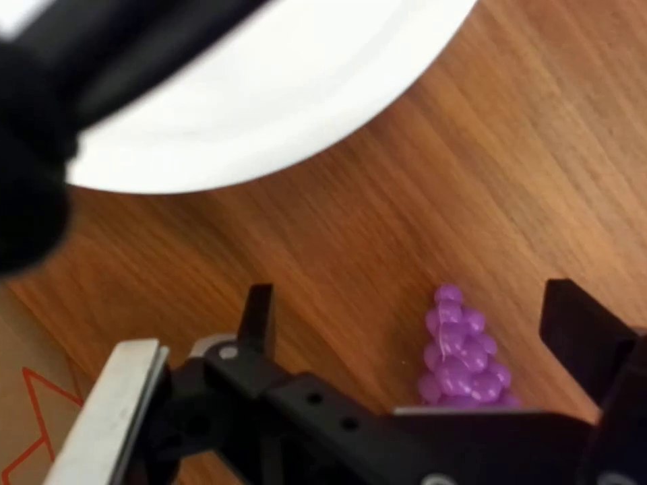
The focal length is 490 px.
pixel (x=400, y=267) range from camera = 8.4 in.
pixel (x=155, y=277) camera distance = 8.6 in.
distance from camera to pixel (x=546, y=40) = 7.8 in.
viewer distance to pixel (x=393, y=400) = 8.8 in.
pixel (x=155, y=277) to pixel (x=400, y=267) dist = 4.3 in.
camera-to-pixel (x=515, y=153) distance = 8.1 in.
